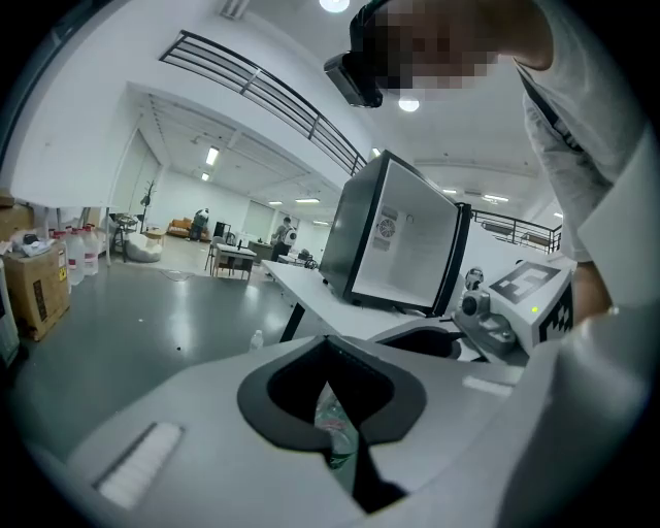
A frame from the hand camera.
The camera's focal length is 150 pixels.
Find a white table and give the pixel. [309, 295]
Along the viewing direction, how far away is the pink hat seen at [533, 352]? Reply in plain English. I can't tell, because I don't see any pink hat.
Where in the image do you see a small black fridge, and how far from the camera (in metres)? [350, 243], 0.47 metres
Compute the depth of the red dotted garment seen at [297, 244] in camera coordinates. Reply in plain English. The camera can't see the red dotted garment from here.
